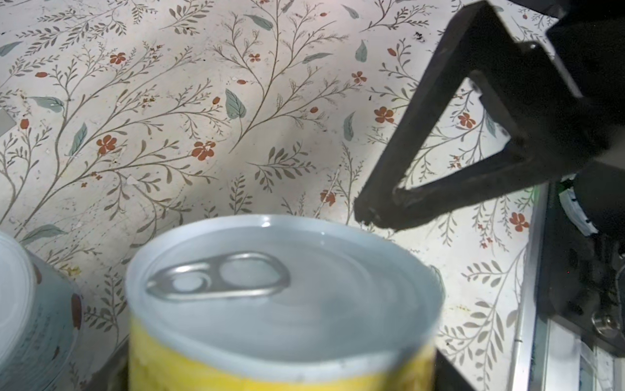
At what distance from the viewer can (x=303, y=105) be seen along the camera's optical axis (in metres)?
0.294

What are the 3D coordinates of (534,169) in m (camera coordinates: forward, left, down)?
(0.128, -0.078, -0.009)

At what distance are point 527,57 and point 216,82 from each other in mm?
240

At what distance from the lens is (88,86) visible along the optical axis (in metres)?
0.259

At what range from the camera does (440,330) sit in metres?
0.237

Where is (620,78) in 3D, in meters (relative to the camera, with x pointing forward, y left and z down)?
(0.106, -0.089, -0.033)

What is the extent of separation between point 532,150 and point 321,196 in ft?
0.499

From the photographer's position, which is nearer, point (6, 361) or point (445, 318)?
point (6, 361)

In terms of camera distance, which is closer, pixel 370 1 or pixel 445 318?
pixel 445 318

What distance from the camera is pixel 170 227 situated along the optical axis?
0.742 ft

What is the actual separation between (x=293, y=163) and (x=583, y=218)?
221mm

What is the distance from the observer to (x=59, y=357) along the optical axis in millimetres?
173

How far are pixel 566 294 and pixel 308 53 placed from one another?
0.887ft

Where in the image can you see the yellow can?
(280, 348)

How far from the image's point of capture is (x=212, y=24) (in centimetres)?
31.7

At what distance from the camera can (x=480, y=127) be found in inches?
12.60

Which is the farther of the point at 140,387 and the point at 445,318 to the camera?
the point at 445,318

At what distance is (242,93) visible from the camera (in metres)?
0.288
